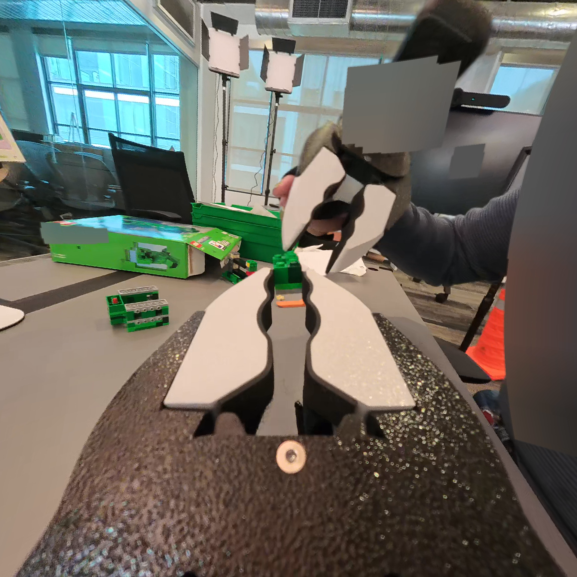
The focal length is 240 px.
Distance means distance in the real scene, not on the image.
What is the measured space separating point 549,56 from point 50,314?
513.4 centimetres

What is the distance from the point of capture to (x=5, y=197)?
6.675 ft

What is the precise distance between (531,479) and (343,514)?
0.284 m

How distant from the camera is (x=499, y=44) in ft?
8.647

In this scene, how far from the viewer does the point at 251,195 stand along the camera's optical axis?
439.7 centimetres

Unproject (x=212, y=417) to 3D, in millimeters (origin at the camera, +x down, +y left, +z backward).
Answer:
(33, 20, -62)

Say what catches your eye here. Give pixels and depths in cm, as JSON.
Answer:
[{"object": "green brick assembly", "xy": [287, 270], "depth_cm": 13.5}, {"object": "orange cone", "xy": [490, 343], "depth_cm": 150.7}, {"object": "small orange plate", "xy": [290, 303], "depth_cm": 44.9}, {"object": "grey table", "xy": [78, 374], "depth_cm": 23.7}, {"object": "green set box", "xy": [125, 246], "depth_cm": 46.7}]

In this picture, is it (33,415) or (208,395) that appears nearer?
(208,395)

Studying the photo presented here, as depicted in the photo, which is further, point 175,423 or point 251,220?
point 251,220

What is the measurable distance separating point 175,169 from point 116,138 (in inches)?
13.50

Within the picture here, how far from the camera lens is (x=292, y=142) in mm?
3997

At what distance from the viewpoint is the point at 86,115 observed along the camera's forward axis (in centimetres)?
418.2

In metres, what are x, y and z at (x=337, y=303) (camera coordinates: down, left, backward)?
(0.006, -0.020, -0.100)

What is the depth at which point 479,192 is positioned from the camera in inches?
98.58

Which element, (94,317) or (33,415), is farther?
(94,317)

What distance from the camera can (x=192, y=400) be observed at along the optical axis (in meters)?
0.064

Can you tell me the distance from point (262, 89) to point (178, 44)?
123.7 centimetres

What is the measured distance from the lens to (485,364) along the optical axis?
154.6 cm
